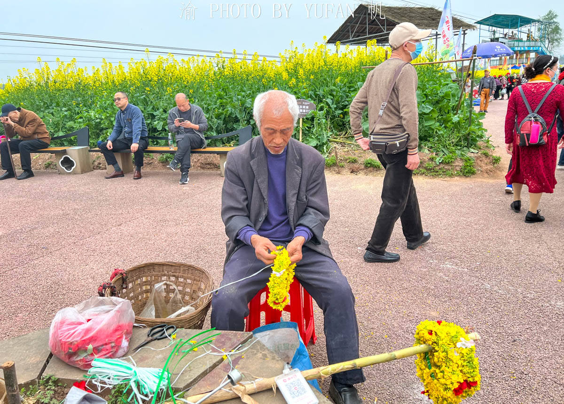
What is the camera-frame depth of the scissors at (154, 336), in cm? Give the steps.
Edge pixels: (133, 349), (175, 332)
Actual size parallel to the image plane ≈ 21.6 cm
Size in pixels = √((175 - 133)² + (349 - 332)²) = 45 px
Focal length ≈ 400 px
Depth = focal length × actual size / size in pixels = 400 × 21.6 / 45 = 192.0 cm
